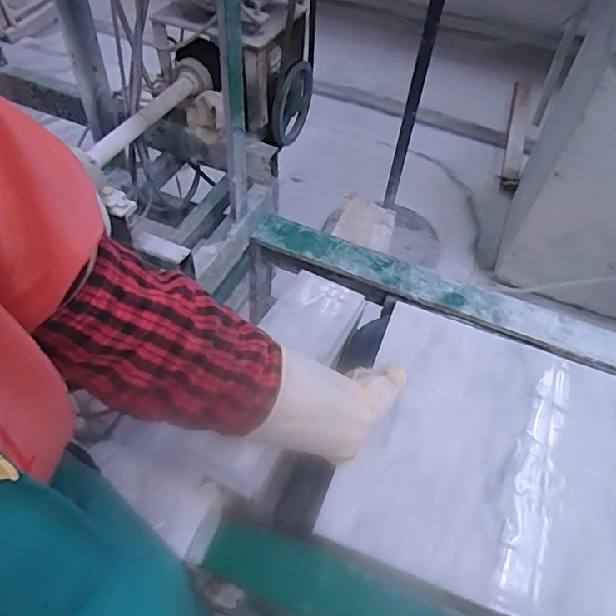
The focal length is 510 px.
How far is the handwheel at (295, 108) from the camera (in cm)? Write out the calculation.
Endpoints: (302, 60), (280, 147)
Actual size: about 23.4 cm
Size in pixels = sqrt((302 - 280)^2 + (147 - 60)^2) = 90 px
Depth = focal length * actual size / size in pixels = 510 * 23.4 / 90 = 132.6 cm
